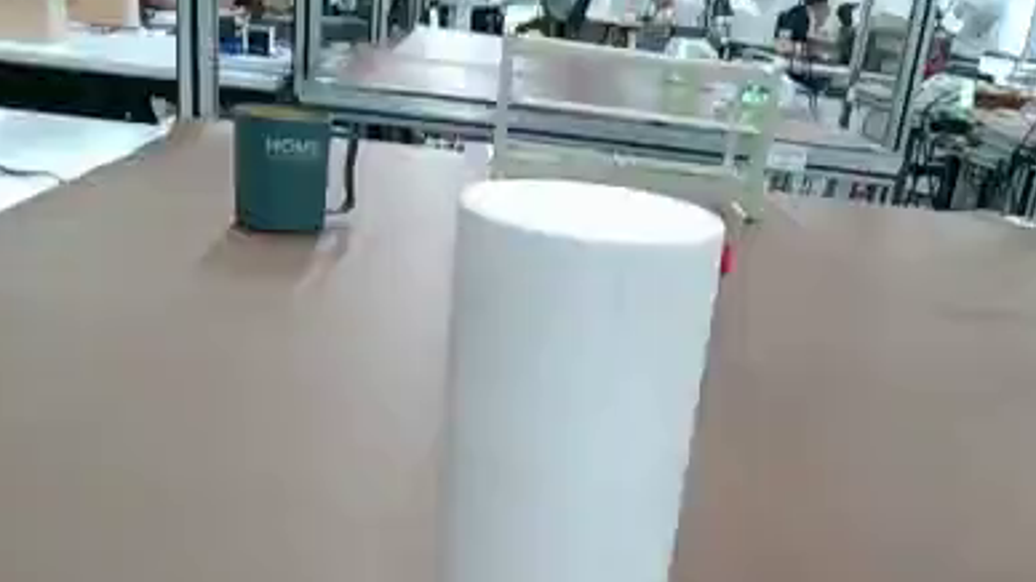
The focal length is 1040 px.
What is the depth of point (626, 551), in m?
0.249
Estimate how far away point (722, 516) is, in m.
0.515
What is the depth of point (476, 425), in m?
0.239
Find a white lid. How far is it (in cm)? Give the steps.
Pixel: (575, 449)
Edges: (447, 428), (689, 447)
Size in pixels = √((689 - 447)² + (447 - 428)²) = 243 px
Physical size ≈ 5.8 cm
Depth = focal length × physical size / size in pixels = 1040 × 5.8 / 243 = 24.8 cm
